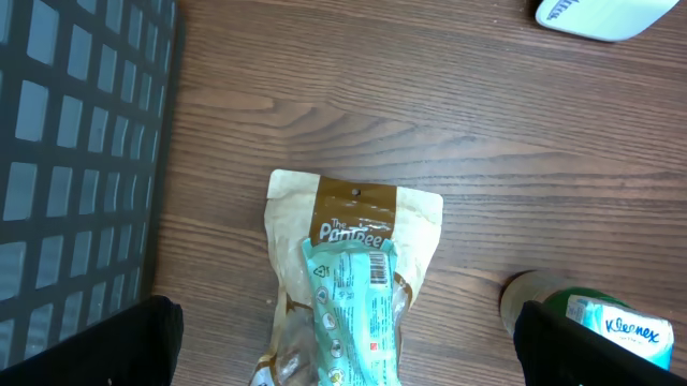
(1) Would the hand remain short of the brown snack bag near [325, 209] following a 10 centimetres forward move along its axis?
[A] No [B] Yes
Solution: B
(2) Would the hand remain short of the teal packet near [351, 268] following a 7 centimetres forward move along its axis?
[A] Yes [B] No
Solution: A
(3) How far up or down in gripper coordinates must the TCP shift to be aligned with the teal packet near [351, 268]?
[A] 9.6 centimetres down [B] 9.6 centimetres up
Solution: A
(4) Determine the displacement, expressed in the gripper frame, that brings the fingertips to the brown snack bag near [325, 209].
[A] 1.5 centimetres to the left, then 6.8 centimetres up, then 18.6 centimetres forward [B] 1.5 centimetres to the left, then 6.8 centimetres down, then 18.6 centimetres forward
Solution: B
